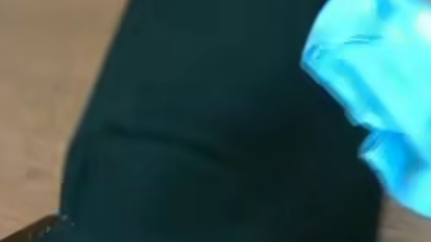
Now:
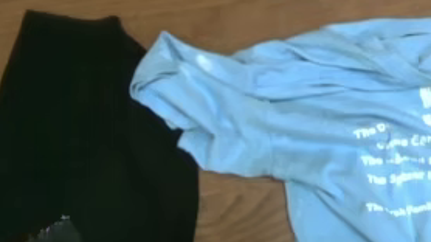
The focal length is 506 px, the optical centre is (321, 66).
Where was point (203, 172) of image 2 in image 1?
[392, 202]
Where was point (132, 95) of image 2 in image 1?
[306, 61]
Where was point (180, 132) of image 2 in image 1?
[367, 133]
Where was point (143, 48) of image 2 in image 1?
out of view
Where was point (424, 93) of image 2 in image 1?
out of view
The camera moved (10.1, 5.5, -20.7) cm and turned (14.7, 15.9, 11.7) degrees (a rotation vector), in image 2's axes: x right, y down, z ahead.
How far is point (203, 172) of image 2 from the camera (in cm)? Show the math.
Same point in image 1: (392, 202)
Lens distortion: small
With the camera's turn undone = (392, 202) rotated by (-14.7, -15.9, -11.7) degrees = (294, 348)
Disparity in y = 348 - 172 = 176 px
Pixels from centre = 348 - 66 = 282 px
Depth = (focal length * move down - pixels from centre * move ahead) / disparity = (506 * 5.5 - 282 * (-20.7)) / 176 = (2783 - (-5837.4)) / 176 = 8620.4 / 176 = 49.0 cm
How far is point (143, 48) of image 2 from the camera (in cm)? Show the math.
Same point in image 1: out of view, so can't triangulate
Depth: about 54.3 cm
